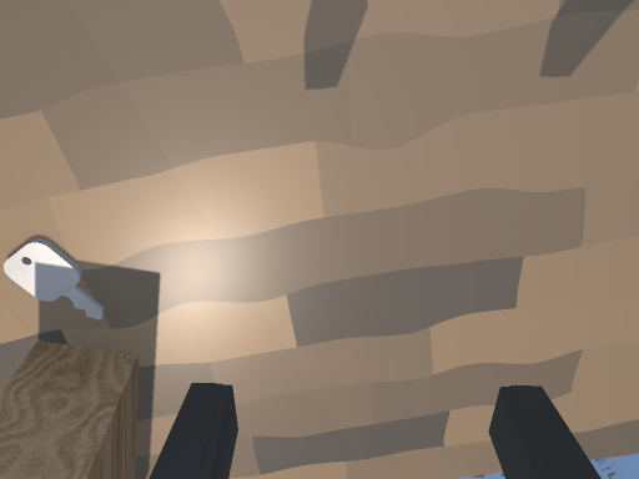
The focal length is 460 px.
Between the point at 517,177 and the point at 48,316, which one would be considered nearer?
the point at 517,177

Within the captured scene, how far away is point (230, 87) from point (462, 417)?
213 millimetres

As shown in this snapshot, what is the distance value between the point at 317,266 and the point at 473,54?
0.104 m

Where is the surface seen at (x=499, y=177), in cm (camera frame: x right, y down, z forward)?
(7.3, -2.5, 18.5)

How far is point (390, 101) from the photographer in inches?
6.59

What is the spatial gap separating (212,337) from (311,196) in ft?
0.290

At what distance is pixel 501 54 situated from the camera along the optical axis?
161mm

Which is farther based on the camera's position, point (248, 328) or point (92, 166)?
point (248, 328)

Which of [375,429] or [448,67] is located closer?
[448,67]

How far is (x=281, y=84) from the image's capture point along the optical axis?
163mm

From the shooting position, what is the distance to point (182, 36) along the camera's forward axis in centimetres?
15.4

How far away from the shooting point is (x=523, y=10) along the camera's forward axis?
0.505 ft

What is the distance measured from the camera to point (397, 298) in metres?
0.213

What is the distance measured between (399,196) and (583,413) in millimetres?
181

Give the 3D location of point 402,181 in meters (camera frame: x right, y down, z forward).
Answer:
(0.033, -0.023, 0.184)

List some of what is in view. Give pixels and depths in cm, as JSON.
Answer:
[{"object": "key", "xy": [50, 276], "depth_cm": 19.6}]

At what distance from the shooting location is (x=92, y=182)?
17.9cm

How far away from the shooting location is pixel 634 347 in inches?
9.27
